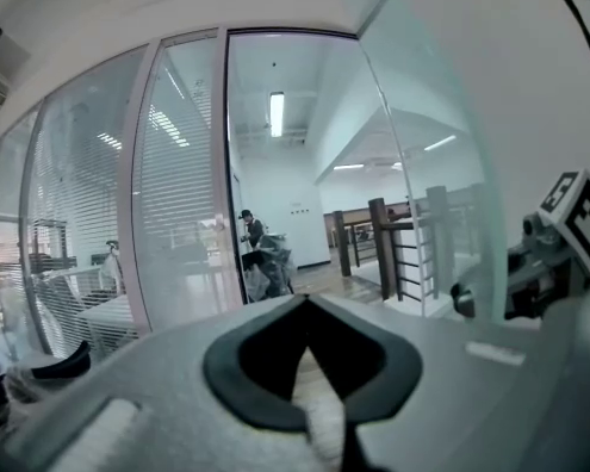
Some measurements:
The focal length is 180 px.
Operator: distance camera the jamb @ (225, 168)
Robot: 2.0 ft
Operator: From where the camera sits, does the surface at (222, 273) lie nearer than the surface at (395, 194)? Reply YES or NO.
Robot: YES
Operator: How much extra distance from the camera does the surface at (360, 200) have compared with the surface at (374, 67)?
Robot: 10.8 ft
